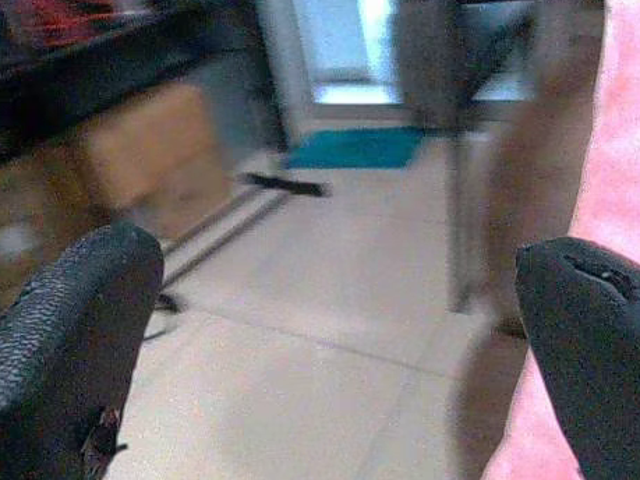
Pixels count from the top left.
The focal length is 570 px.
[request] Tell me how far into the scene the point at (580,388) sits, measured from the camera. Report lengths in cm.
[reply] Approx. 8.4 cm
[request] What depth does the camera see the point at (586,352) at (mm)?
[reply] Approx. 83 mm
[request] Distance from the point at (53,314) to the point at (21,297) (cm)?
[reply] Approx. 0.6 cm
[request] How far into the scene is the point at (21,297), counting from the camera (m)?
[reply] Approx. 0.068 m
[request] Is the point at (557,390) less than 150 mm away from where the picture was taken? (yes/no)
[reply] Yes
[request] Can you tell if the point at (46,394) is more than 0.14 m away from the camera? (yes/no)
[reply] No
